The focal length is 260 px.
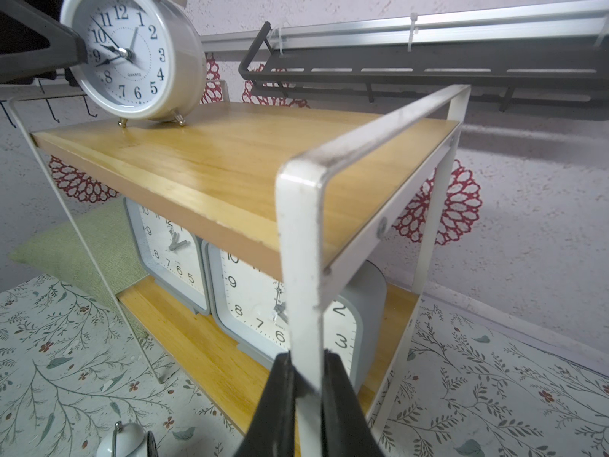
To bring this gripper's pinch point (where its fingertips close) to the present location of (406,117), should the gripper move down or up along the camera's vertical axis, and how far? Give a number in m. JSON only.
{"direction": "up", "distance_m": 0.086}

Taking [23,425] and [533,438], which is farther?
[23,425]

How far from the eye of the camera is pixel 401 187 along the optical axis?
0.344 ft

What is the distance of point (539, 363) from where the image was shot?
1.266ft

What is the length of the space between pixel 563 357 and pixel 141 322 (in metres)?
0.604

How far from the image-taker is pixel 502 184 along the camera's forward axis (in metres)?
0.393

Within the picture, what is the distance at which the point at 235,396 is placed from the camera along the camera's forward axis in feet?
0.682

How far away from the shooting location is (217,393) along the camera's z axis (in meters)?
0.210

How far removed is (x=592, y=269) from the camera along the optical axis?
369mm

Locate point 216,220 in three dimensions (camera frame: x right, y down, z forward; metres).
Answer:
(-0.030, -0.003, 0.087)

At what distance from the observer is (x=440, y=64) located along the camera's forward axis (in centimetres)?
32.3

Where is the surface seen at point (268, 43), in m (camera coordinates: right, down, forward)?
(-0.067, -0.321, 0.469)

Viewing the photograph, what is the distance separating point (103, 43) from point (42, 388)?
1.516ft

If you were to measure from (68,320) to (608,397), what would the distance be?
86.1 cm

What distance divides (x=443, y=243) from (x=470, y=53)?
0.292m

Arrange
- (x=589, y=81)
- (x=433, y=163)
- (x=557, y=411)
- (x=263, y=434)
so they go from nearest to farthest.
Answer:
(x=263, y=434) → (x=433, y=163) → (x=589, y=81) → (x=557, y=411)

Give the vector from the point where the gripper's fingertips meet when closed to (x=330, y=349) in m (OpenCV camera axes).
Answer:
(0.016, 0.031, 0.086)

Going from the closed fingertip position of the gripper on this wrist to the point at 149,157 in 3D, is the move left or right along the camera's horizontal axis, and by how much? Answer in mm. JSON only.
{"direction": "left", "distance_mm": 91}

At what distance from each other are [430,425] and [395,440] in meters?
0.050

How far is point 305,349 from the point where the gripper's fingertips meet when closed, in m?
0.028

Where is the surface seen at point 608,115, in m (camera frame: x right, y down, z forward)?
(0.284, -0.098, 0.231)

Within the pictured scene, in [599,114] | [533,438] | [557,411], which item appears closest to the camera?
[599,114]

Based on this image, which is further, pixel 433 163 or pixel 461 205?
pixel 461 205

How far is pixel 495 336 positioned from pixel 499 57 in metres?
0.389

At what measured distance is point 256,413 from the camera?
68 mm

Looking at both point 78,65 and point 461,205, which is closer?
point 78,65

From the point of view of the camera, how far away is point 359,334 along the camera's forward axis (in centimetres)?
16.0
